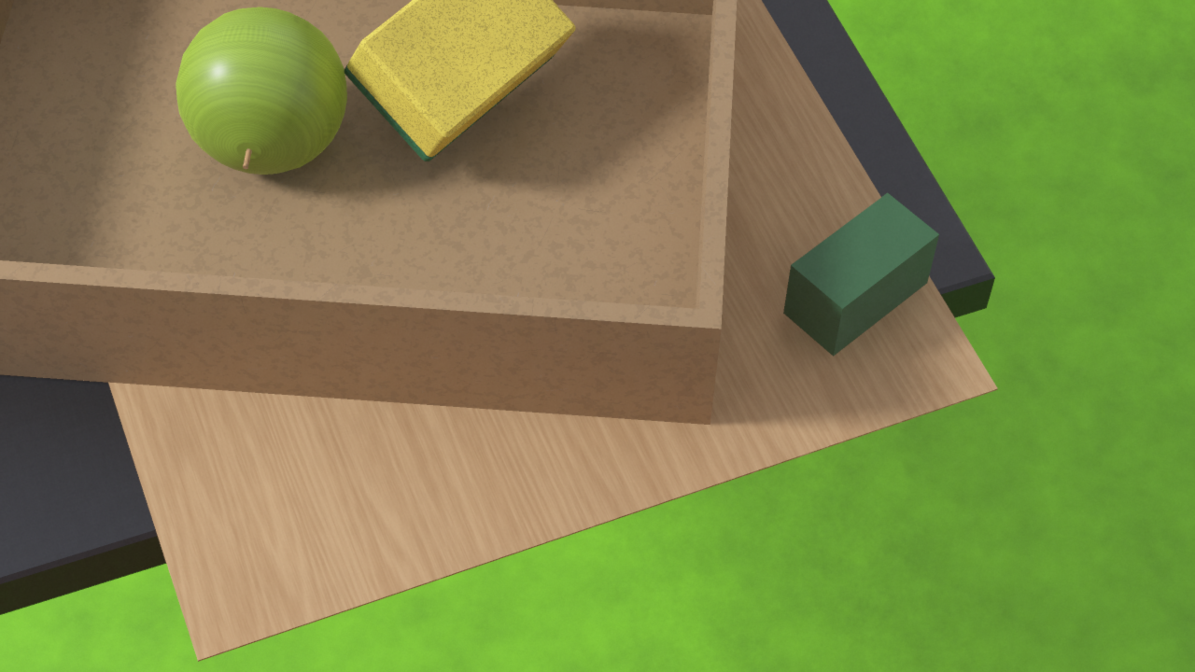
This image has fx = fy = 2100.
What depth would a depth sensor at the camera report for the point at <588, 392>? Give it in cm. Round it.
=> 93 cm
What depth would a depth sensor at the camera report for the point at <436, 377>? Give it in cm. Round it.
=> 93 cm
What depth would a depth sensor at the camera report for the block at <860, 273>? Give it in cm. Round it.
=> 95 cm
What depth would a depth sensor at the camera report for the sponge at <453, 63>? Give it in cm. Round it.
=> 98 cm
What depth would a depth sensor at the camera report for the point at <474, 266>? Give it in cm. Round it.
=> 99 cm
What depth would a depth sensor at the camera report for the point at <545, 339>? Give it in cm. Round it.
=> 90 cm
